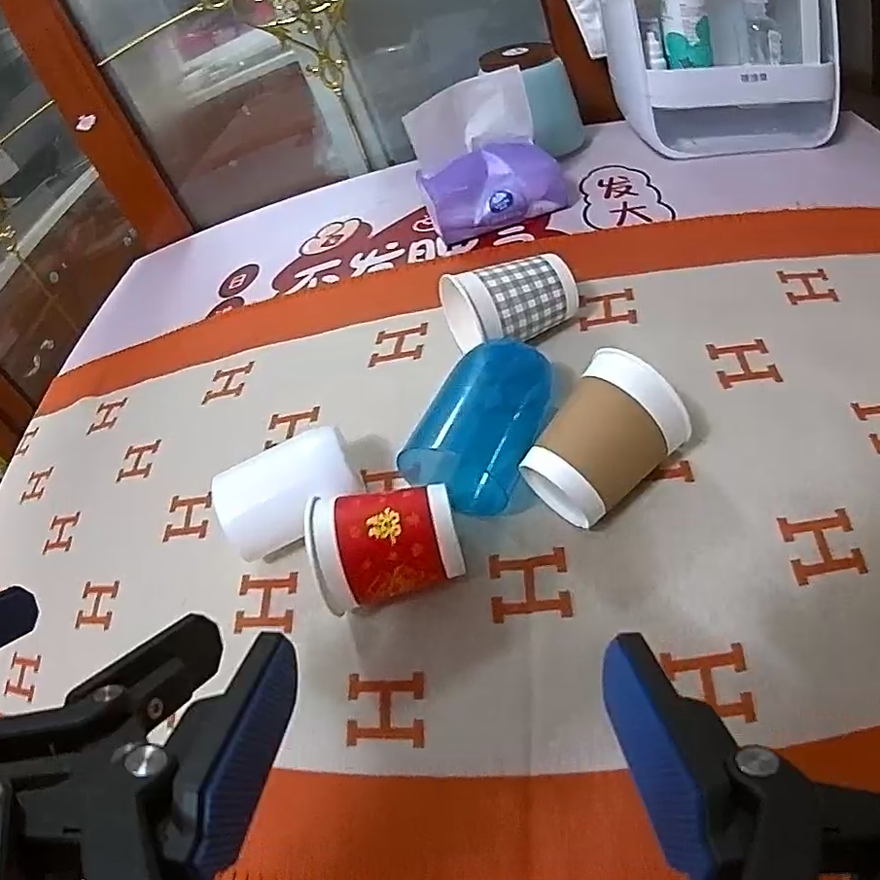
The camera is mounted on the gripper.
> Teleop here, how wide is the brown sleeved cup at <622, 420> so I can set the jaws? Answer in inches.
2.4 inches
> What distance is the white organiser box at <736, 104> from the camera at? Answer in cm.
47.6 centimetres
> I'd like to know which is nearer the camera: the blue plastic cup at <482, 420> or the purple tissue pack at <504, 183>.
the blue plastic cup
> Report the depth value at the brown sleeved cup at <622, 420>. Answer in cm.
30.9 centimetres
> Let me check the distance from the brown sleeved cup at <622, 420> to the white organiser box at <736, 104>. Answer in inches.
17.8 inches
